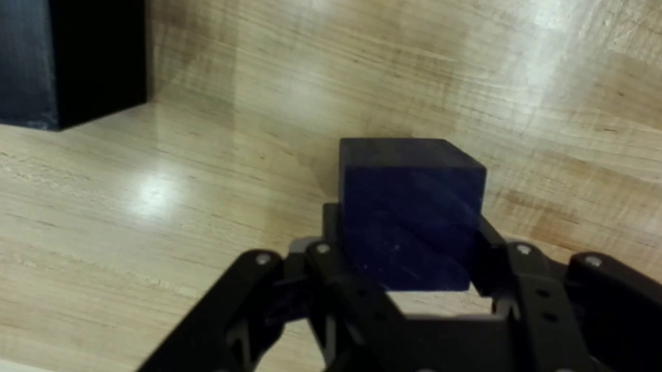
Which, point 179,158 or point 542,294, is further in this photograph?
point 179,158

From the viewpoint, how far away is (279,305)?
11.3 centimetres

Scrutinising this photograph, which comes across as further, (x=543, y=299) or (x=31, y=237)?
(x=31, y=237)

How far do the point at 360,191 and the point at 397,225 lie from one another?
1.9 centimetres

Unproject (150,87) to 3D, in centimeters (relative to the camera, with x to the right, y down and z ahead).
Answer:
(-9.1, -5.0, 19.1)

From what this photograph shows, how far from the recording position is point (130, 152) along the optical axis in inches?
8.02

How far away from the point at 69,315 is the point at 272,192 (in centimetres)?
16.2

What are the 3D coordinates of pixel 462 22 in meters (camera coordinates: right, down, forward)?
(0.062, -0.078, 0.179)

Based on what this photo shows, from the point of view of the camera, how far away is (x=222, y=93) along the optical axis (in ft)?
0.63

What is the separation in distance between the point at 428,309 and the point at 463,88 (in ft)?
0.45

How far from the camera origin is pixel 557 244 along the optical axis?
22.2 centimetres

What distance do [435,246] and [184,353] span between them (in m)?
0.09

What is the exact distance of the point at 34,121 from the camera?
0.13 m

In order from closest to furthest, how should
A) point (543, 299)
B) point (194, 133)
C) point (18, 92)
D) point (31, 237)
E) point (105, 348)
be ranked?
1. point (543, 299)
2. point (18, 92)
3. point (194, 133)
4. point (31, 237)
5. point (105, 348)

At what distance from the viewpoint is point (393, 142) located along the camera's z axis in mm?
183

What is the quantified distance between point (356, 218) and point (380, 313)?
5.3cm

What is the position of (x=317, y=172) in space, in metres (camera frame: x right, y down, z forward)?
(-0.008, -0.008, 0.206)

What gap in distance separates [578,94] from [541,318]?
15.0 cm

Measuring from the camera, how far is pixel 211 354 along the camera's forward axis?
8.0cm

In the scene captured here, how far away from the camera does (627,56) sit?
0.603 ft

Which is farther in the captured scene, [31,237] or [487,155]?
[31,237]

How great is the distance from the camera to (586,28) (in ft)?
0.59

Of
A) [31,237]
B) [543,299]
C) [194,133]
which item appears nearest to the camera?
[543,299]
